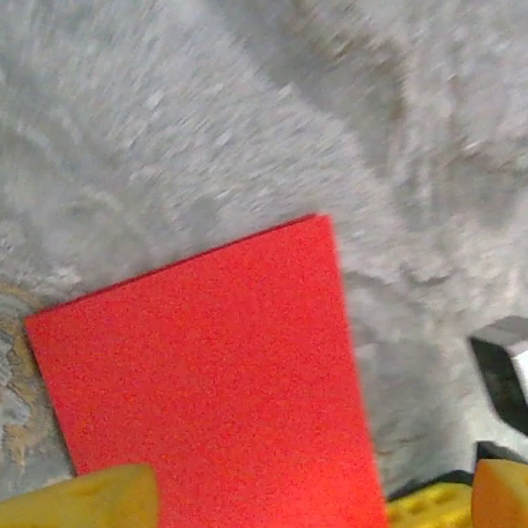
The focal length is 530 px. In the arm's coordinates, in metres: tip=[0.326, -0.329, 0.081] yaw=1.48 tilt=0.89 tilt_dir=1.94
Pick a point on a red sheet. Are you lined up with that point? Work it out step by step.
Red sheet: pixel (207, 369)
Going straight down, the gripper lands at: (133, 414)
Gap right in the picture ≈ 0.022 m
Gap up in the picture ≈ 0.008 m
Picture right, in the arm's axes = (cos(yaw), sin(yaw)) = (cos(1.48), sin(1.48)) = (0.091, 0.996)
Picture up, in the arm's axes = (-sin(yaw), cos(yaw)) = (-0.996, 0.091)
Move = gap right * picture right + gap up * picture up = 0.022 * (0.091, 0.996) + 0.008 * (-0.996, 0.091) = (-0.006, 0.023) m
New position = tip + move = (0.326, -0.329) + (-0.006, 0.023) = (0.320, -0.306) m
Distance to move = sqrt((-0.006)^2 + 0.023^2) = 0.024 m
Lined up (within 0.02 m)? 0.024 >= 0.02, so no
